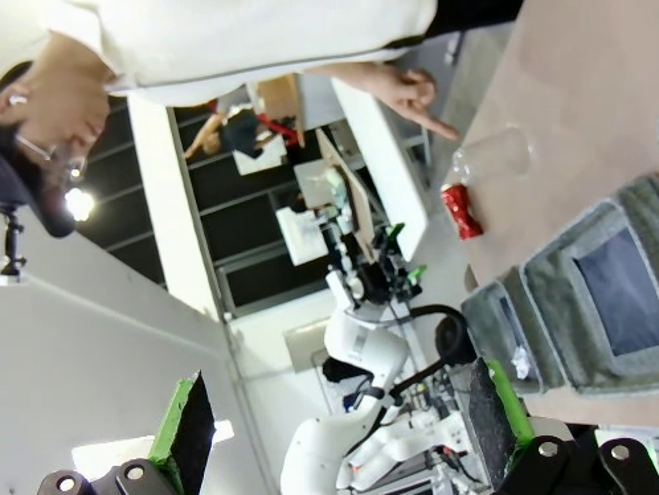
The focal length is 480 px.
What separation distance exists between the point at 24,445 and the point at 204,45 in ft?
6.441

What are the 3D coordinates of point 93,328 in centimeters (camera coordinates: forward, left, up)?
(270.1, 144.1, -49.5)

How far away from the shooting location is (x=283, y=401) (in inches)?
212.35

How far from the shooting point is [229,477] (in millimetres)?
3997

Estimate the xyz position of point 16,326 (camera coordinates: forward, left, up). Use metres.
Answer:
(1.955, 1.486, -0.372)

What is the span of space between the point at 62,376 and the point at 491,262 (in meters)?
2.191

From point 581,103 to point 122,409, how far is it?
2913 mm

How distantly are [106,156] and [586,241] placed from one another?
5.410m

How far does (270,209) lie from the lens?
559.9 cm

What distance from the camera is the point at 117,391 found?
2712 mm

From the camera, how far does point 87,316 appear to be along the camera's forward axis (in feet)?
8.802

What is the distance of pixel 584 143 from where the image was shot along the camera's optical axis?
0.564m

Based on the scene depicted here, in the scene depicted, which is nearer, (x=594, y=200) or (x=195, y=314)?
(x=594, y=200)

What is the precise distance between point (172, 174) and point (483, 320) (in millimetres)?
4796

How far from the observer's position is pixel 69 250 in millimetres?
2700

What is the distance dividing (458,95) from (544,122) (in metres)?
2.469

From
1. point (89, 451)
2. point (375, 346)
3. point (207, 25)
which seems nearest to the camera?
point (207, 25)

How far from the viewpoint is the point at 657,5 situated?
348 mm

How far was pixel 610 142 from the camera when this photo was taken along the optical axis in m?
0.508

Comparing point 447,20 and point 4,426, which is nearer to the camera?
point 447,20

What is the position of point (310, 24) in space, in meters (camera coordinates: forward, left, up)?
(0.609, 0.025, 0.301)

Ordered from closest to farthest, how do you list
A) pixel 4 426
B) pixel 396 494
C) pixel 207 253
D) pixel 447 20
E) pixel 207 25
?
pixel 207 25 < pixel 447 20 < pixel 4 426 < pixel 396 494 < pixel 207 253

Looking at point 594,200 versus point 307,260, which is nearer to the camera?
point 594,200
